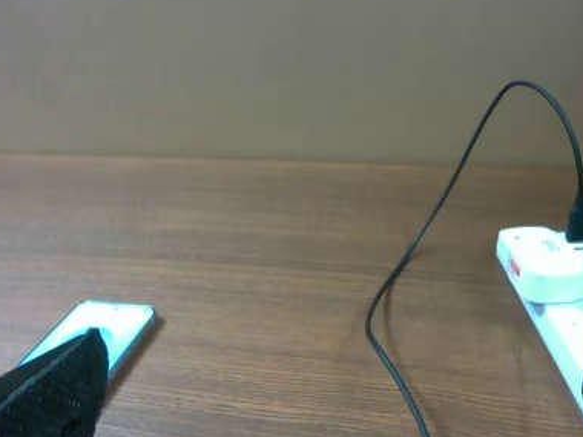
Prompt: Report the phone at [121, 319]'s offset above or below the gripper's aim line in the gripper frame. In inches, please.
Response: The gripper should go 7.0 in down.

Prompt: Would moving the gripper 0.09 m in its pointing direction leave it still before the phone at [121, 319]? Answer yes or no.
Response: Yes.

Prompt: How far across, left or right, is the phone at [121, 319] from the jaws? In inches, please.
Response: Approximately 6.6 in left.

